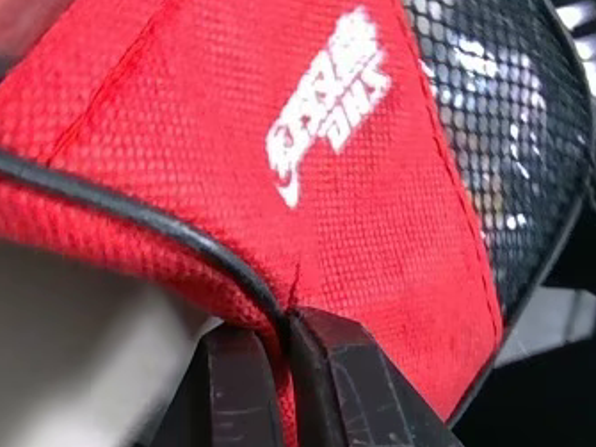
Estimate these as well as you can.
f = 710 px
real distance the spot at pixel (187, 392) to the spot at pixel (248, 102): 44 mm.
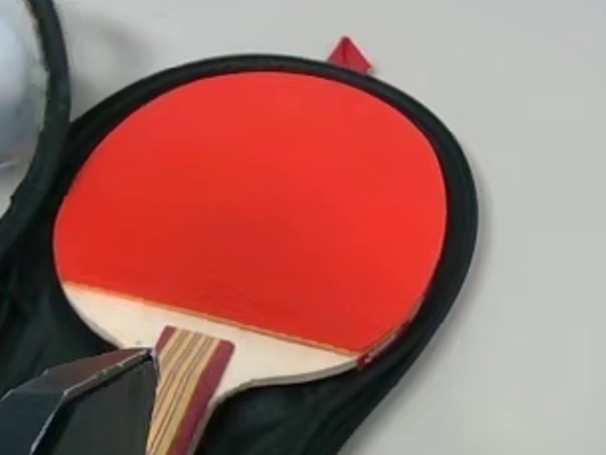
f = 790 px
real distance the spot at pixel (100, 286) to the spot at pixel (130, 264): 13 mm.
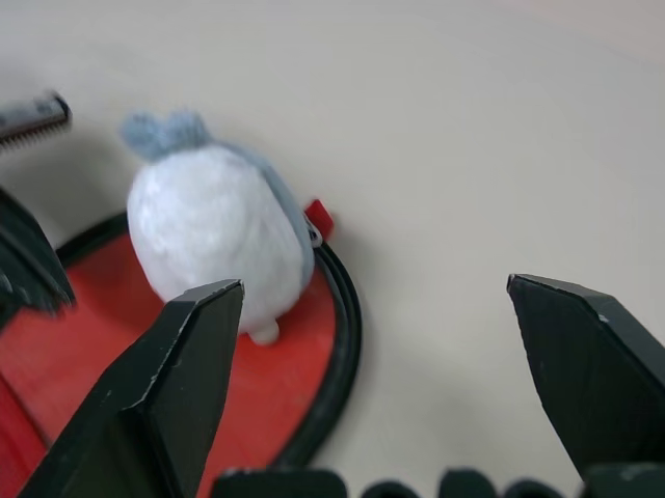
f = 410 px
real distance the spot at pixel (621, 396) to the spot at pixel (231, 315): 75 mm.
